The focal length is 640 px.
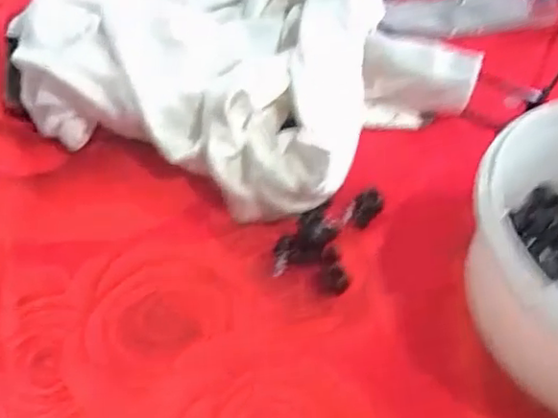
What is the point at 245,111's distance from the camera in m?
0.347

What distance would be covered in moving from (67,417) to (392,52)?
0.274 m

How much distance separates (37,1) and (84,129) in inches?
3.67

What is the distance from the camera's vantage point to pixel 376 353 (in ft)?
1.018

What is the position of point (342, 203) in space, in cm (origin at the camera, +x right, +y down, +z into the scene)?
(3.6, -0.3, 36.0)

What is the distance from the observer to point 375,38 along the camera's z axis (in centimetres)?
40.5

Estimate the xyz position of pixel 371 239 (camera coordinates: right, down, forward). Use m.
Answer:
(0.051, 0.017, 0.352)

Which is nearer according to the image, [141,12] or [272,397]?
[272,397]

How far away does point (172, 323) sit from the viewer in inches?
12.40

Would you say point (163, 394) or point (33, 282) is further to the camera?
point (33, 282)

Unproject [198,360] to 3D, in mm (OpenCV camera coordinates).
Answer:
(-38, 71, 302)

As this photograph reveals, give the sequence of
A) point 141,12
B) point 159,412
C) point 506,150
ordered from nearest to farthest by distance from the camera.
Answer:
point 159,412
point 506,150
point 141,12

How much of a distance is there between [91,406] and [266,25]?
24.9 centimetres

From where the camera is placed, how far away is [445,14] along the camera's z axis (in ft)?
1.526

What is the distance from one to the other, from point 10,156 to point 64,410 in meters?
0.164

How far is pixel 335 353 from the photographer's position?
311 millimetres

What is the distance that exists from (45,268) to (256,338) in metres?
0.113

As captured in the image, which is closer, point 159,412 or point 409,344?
point 159,412

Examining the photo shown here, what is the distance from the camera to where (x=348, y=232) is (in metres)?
0.354

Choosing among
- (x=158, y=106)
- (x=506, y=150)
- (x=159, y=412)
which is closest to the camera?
(x=159, y=412)

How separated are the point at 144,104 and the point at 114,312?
11.0cm

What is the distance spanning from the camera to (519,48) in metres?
0.473

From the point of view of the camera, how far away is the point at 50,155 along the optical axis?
0.378m
